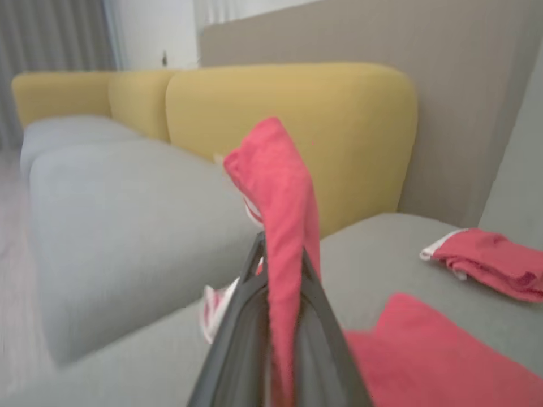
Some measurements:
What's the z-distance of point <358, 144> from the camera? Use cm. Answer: 63.4 cm
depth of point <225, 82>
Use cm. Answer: 98.1 cm
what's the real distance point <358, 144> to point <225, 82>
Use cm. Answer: 57.6 cm
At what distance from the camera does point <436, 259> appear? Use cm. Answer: 40.7 cm
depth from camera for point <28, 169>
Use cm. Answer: 126.5 cm
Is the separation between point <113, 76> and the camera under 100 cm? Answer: no
